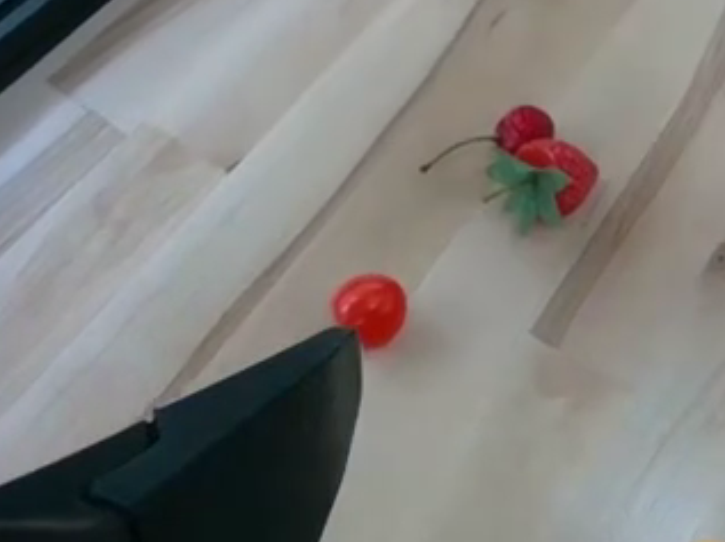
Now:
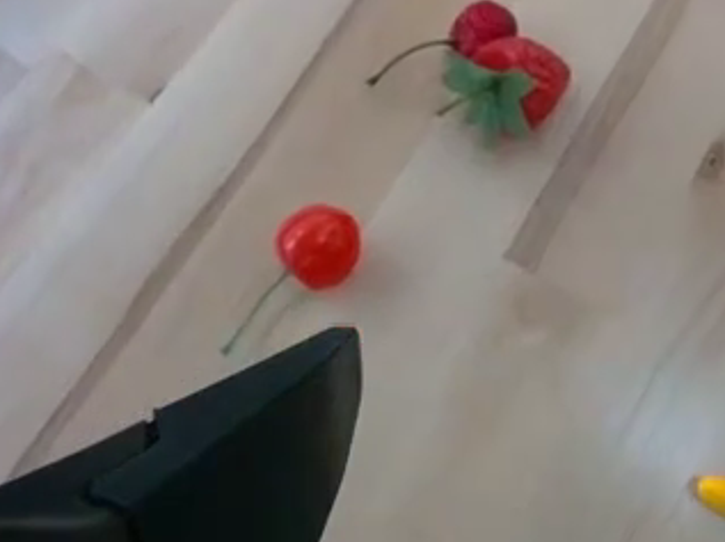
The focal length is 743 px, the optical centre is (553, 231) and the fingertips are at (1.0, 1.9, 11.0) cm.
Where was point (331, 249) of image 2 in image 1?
[380, 314]
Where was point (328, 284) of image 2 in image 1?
[375, 345]
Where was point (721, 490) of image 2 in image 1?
out of view
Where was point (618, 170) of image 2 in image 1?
[636, 261]
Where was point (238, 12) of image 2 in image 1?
[311, 101]
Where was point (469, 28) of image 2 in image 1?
[513, 129]
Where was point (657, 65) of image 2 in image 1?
[674, 170]
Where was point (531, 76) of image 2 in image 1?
[566, 174]
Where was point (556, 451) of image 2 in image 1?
[566, 513]
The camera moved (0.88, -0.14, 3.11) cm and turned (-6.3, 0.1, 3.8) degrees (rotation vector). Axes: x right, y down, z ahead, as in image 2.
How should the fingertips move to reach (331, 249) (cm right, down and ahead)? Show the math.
In image 1: (380, 314)
Lens distortion: small
With the camera's turn undone = (380, 314) rotated by (6.3, -0.1, -3.8) degrees = (383, 243)
Disparity in x = 383 - 331 = 52 px
Pixels from centre = 383 - 553 = -170 px
Depth = (focal length × move right - pixels from centre × move ahead) / disparity = (743 × 0.88 - (-170) × 3.11) / 52 = (653.84 - (-528.7)) / 52 = 1182.54 / 52 = 22.7 cm
Right of the camera = (x - centre x) × depth / focal length = (331 - 553) × 22.7 / 743 = -6.8 cm
Down from the camera = (y - centre y) × depth / focal length = (249 - 231) × 22.7 / 743 = 0.5 cm
Offset = (right, down, depth) - fingertips = (-6.8, 0.5, 22.7) - (1.0, 1.9, 11.0) = (-7.8, -1.4, 11.7) cm
Between the fingers? no
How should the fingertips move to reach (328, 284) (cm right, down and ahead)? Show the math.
In image 1: (375, 345)
Lens distortion: small
With the camera's turn undone = (375, 345) rotated by (6.3, -0.1, -3.8) degrees = (381, 274)
Disparity in x = 381 - 328 = 53 px
Pixels from centre = 381 - 553 = -172 px
Depth = (focal length × move right - pixels from centre × move ahead) / disparity = (743 × 0.88 - (-172) × 3.11) / 53 = (653.84 - (-534.92)) / 53 = 1188.76 / 53 = 22.4 cm
Right of the camera = (x - centre x) × depth / focal length = (328 - 553) × 22.4 / 743 = -6.8 cm
Down from the camera = (y - centre y) × depth / focal length = (284 - 231) × 22.4 / 743 = 1.6 cm
Offset = (right, down, depth) - fingertips = (-6.8, 1.6, 22.4) - (1.0, 1.9, 11.0) = (-7.8, -0.3, 11.4) cm
Between the fingers? no
